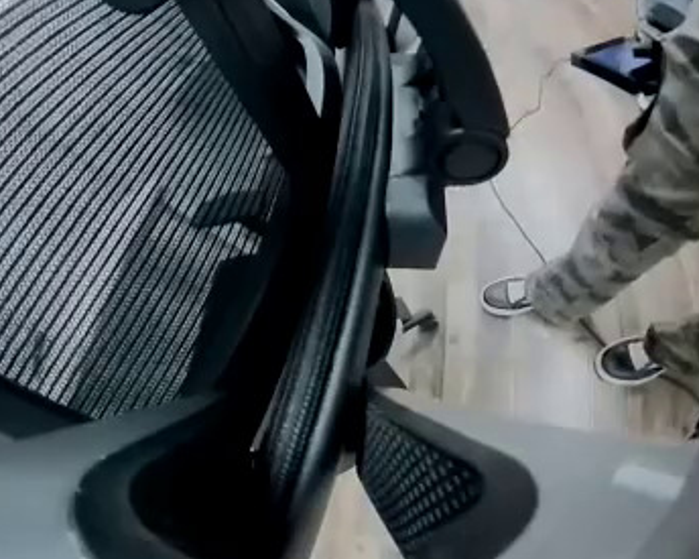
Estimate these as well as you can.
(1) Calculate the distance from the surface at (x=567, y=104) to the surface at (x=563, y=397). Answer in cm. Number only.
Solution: 102.2
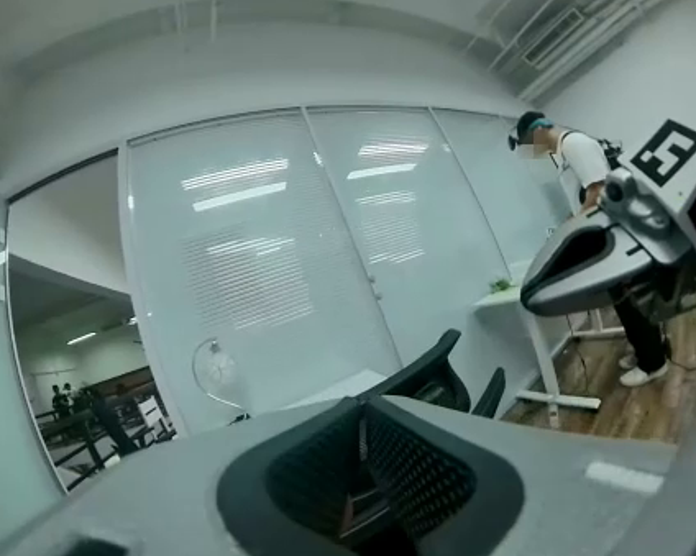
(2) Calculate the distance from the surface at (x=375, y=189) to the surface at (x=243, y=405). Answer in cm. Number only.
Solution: 128.1
